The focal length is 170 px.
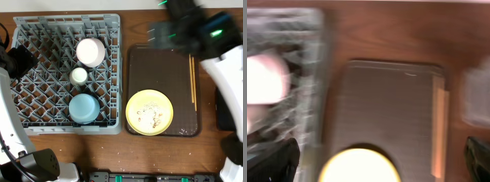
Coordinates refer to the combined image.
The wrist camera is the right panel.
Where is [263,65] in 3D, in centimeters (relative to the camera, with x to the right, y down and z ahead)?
(-22.8, -5.6, 37.8)

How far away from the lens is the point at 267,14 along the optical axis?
1.393 feet

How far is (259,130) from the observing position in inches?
17.82

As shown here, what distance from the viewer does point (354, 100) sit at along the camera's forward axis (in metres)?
0.445

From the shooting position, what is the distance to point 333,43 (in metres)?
0.485

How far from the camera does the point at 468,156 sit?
0.089m

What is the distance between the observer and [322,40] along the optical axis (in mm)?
421

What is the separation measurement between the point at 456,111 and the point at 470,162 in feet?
1.164

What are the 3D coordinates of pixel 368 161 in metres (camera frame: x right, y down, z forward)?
(0.001, 0.172, 0.408)

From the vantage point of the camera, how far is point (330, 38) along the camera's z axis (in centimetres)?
46.5

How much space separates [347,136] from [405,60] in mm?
249

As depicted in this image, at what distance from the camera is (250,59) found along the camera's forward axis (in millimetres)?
378

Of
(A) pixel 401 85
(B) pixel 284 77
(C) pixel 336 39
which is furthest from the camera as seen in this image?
(C) pixel 336 39

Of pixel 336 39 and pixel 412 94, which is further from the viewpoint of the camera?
pixel 336 39

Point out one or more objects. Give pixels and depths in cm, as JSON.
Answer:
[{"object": "plate", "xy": [356, 166], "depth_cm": 41.0}]

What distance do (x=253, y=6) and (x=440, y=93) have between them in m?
0.630

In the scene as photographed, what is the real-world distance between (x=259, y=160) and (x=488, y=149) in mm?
100

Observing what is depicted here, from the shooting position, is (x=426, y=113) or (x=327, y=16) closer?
(x=426, y=113)
